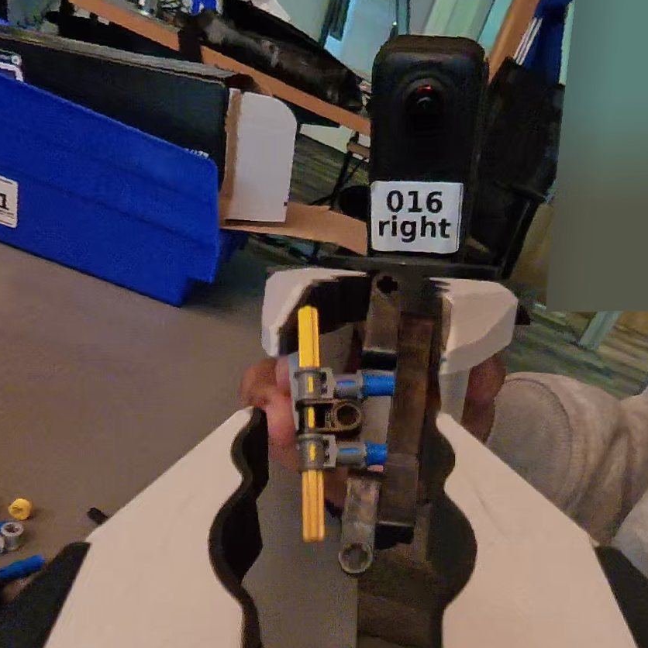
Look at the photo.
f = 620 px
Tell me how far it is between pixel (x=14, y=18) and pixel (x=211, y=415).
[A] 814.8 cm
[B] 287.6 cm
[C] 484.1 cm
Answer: C
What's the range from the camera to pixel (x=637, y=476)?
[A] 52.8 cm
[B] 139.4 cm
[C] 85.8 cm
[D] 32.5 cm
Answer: D
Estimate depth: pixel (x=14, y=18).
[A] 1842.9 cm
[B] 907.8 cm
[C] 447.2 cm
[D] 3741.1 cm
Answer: C
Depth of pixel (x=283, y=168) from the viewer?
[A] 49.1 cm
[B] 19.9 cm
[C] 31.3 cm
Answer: A
